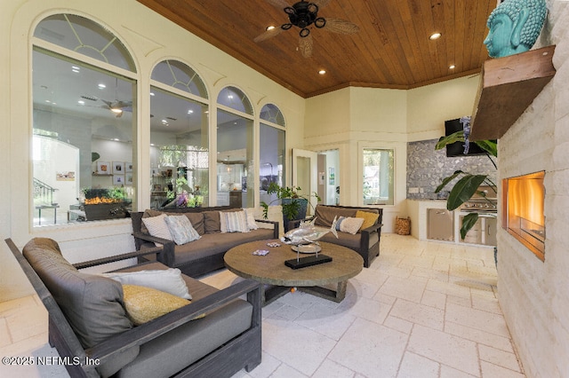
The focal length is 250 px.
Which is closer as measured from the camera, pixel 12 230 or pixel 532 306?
pixel 532 306

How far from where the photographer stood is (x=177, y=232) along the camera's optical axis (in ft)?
10.5

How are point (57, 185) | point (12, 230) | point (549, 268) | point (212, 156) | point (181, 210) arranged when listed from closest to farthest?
point (549, 268) < point (12, 230) < point (57, 185) < point (181, 210) < point (212, 156)

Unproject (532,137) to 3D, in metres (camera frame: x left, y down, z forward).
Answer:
(-1.49, -0.31, 1.49)

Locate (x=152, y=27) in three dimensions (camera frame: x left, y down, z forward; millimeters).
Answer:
(1993, -2449, 3738)

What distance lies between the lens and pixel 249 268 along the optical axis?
7.52 feet

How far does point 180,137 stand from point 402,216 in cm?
546

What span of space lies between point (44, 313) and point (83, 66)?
2931 millimetres

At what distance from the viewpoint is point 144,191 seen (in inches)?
145

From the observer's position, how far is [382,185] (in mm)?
6484

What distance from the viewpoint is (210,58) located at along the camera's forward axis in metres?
4.56

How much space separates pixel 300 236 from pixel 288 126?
4.45 metres

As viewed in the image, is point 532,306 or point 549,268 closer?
point 549,268

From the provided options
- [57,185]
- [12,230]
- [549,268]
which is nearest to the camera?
[549,268]

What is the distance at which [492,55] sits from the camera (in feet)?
4.45

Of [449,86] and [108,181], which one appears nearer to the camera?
[108,181]

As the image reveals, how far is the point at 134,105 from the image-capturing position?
364 centimetres

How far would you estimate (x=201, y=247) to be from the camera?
315 centimetres

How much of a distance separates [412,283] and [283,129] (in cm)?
463

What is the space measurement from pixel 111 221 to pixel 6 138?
1.36 metres

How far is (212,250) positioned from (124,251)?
1.29 meters

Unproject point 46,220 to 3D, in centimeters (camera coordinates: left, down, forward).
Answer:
(278, 37, 289)

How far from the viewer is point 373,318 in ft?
7.40
